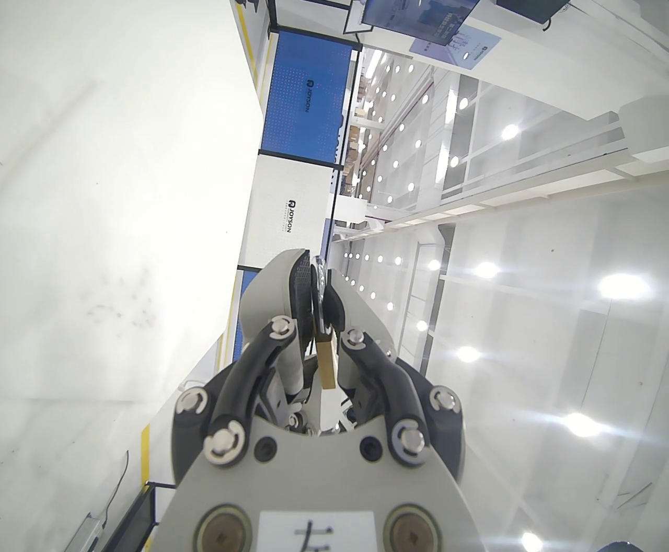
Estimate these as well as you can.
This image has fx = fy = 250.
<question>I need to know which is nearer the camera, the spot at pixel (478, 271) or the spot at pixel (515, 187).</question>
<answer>The spot at pixel (515, 187).</answer>
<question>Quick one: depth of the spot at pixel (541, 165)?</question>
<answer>Maybe 11.2 ft.</answer>
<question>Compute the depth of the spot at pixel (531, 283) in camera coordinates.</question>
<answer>11.7 ft, roughly.</answer>
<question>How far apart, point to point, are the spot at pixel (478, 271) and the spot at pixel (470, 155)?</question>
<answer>About 7.0 ft.</answer>
